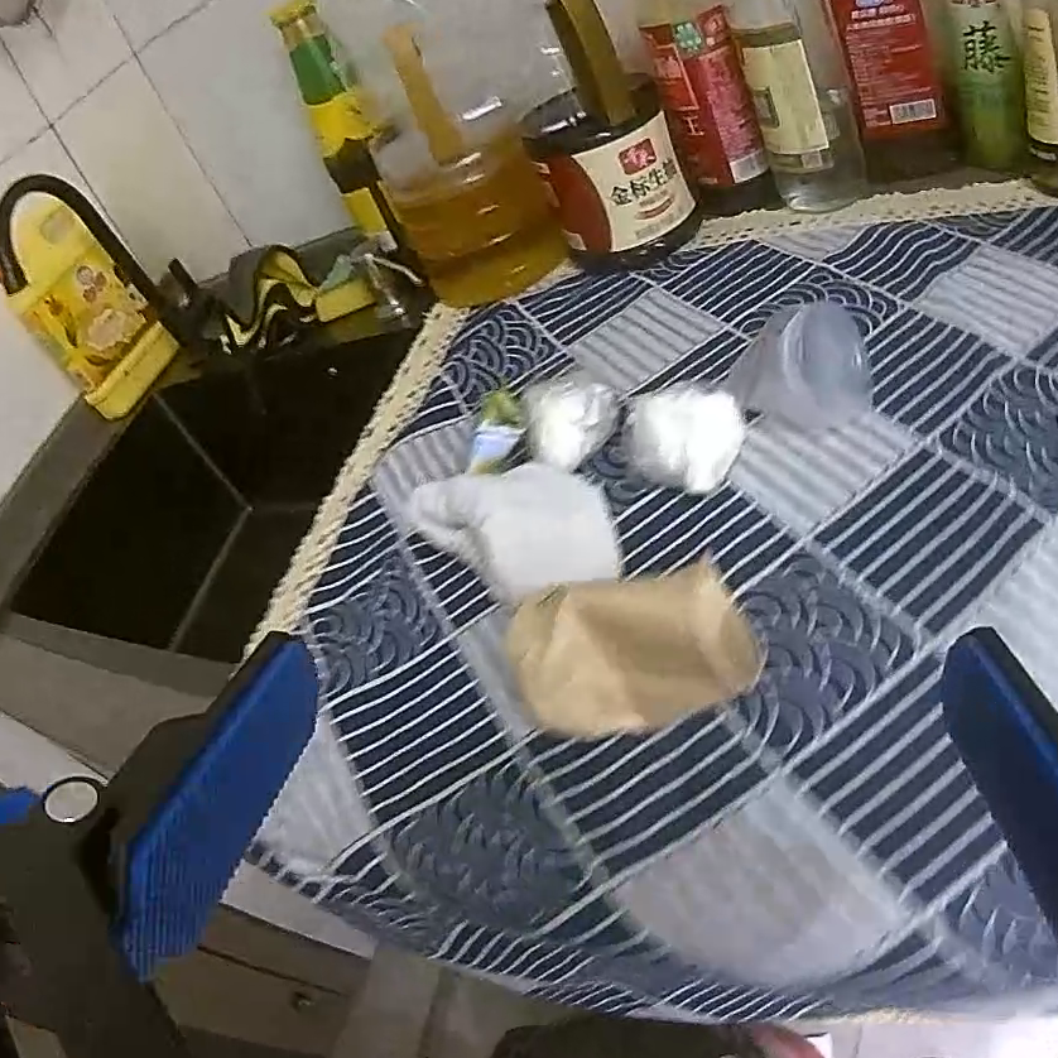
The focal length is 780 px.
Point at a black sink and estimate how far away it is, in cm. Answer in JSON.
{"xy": [167, 527], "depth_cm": 72.9}
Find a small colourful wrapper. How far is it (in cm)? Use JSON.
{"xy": [495, 438], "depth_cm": 36.7}
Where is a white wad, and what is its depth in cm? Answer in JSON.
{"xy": [684, 438], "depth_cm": 34.3}
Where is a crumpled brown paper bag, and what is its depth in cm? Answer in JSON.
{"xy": [628, 653], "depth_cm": 26.2}
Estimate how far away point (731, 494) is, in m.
0.353
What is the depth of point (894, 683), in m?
0.258
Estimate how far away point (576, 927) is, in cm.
23.3
